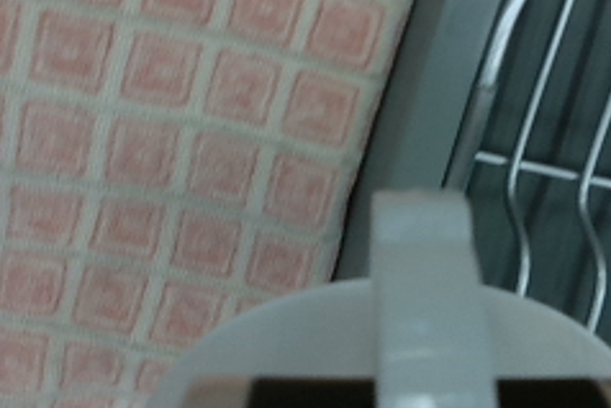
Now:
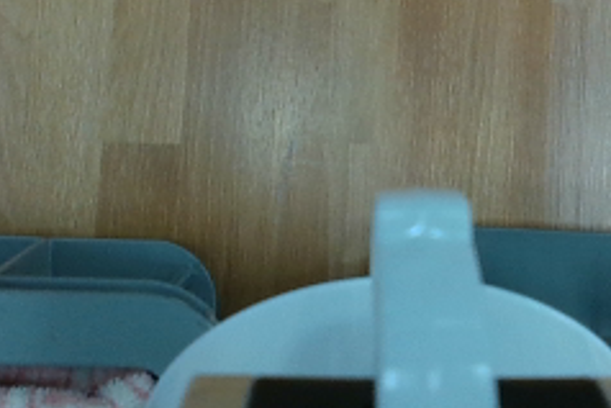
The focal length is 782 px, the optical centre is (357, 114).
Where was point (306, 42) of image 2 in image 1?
out of view
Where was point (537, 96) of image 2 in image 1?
out of view
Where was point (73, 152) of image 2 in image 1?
out of view
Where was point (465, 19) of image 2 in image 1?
out of view
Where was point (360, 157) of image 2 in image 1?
out of view
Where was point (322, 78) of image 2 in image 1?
out of view
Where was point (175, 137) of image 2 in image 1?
out of view
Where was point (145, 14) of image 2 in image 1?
out of view
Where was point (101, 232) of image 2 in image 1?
out of view
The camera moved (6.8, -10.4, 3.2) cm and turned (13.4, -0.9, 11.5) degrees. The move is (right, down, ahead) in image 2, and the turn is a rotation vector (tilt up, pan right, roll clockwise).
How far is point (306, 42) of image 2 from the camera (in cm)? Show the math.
In image 1: out of view, so can't triangulate
Depth by eye ≈ 30.5 cm
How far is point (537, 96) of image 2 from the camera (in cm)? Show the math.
In image 1: out of view, so can't triangulate
Depth by eye ≈ 32.6 cm
